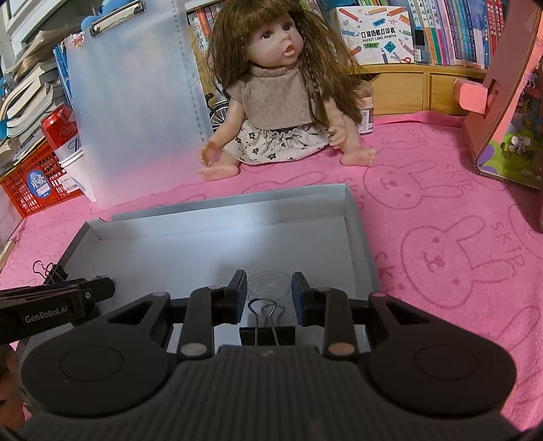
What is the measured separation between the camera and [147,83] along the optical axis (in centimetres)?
30.8

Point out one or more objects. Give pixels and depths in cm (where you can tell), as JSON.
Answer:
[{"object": "frosted clipboard", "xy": [136, 115], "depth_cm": 32.1}, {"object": "clear round lid", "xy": [270, 284]}, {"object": "doll", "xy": [282, 98], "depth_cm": 28.4}]

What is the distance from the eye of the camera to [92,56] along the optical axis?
0.910ft

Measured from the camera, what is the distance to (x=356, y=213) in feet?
0.58

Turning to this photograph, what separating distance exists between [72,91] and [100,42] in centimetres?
9.5

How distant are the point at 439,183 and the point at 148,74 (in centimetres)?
41.0

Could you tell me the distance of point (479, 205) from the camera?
191 millimetres

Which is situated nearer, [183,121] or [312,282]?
[312,282]

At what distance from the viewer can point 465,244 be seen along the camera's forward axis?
16.7 centimetres

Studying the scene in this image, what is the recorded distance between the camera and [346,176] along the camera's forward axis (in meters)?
0.27

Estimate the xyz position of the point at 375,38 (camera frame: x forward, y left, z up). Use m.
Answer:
(0.286, -0.162, 0.268)

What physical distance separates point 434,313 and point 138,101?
1.404 ft

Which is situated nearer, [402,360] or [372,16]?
[402,360]

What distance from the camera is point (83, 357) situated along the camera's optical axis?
1.68 inches

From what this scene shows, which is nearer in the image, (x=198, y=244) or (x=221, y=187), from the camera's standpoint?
(x=198, y=244)

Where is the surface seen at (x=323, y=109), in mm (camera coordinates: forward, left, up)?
(274, -64, 124)

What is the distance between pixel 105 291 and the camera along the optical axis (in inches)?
6.89

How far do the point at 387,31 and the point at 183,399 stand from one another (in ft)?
1.45
